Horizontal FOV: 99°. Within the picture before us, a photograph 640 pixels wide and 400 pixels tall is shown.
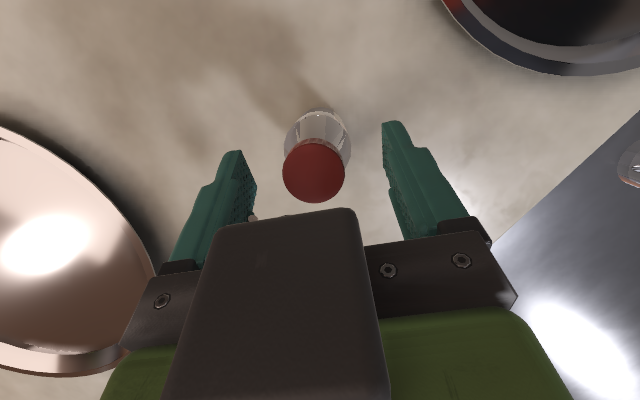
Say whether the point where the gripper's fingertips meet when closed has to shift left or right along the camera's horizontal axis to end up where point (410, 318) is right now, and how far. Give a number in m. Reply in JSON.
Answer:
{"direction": "right", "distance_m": 0.023}

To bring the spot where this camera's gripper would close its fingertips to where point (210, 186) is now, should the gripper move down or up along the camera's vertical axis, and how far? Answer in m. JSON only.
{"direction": "down", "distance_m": 0.018}

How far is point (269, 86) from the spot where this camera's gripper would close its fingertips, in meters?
0.14

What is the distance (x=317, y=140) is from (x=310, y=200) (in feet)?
0.10

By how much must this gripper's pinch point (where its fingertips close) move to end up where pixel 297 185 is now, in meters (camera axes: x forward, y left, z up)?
(-0.016, 0.008, -0.017)

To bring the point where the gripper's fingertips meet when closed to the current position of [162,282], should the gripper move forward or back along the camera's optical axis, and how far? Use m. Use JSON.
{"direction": "back", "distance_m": 0.078}

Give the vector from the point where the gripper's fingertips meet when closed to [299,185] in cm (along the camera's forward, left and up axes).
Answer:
(-1.6, 0.7, -1.7)

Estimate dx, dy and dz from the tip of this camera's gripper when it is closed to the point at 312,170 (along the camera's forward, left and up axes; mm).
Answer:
(-19, 1, -10)

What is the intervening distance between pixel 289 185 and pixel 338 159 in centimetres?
2.9

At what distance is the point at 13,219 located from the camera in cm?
31.4

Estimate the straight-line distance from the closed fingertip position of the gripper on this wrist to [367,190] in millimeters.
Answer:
148

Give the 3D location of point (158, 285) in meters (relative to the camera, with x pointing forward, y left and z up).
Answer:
(0.078, 0.046, -0.025)

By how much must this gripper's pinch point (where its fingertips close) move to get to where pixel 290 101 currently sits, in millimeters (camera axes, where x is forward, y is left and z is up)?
(104, 25, 70)

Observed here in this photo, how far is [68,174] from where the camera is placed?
10.71 inches

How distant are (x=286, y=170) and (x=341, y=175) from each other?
0.03 metres

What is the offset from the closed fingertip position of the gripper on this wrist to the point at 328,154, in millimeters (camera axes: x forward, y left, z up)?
(-22, -7, -2)

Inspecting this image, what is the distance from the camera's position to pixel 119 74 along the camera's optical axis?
255mm

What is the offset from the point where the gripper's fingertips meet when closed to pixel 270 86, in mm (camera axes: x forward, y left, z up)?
(99, 43, 82)

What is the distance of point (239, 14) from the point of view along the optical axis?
9.21 inches

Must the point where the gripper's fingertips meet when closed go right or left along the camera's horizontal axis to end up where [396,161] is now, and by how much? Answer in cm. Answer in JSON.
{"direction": "right", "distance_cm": 3.6}
